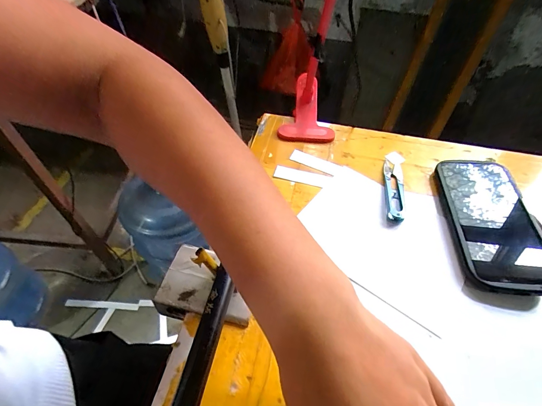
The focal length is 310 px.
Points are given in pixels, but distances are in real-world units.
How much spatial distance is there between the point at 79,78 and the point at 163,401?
21.8cm

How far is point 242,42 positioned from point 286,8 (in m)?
0.241

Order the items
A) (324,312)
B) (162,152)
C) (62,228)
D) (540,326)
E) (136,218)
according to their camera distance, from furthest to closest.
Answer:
(62,228) → (136,218) → (540,326) → (162,152) → (324,312)

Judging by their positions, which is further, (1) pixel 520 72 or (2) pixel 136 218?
(1) pixel 520 72

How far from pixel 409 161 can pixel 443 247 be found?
12.8 centimetres

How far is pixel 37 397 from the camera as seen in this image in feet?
1.007

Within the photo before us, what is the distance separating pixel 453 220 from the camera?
1.065 feet

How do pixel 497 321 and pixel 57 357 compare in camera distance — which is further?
pixel 57 357

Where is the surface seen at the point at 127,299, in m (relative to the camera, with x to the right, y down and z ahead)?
(-0.447, 0.303, 0.995)

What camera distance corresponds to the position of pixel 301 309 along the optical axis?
148mm

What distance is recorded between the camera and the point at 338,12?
1.210m

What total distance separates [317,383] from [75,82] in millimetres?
219

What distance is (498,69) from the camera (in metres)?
1.143

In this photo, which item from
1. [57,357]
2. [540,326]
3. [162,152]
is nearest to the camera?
[162,152]

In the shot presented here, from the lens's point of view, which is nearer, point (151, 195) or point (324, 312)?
point (324, 312)

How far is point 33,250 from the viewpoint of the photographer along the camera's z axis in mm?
1091

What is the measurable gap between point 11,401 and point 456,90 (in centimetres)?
131.8

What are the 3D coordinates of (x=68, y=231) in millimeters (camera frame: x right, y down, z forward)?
(-794, 113, 1262)

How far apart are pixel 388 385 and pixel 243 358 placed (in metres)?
0.118

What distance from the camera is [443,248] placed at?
300mm

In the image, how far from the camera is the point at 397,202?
0.337 metres

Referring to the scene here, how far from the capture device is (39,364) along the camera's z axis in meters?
0.342

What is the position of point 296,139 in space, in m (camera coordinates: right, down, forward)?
(0.034, -0.083, 0.401)
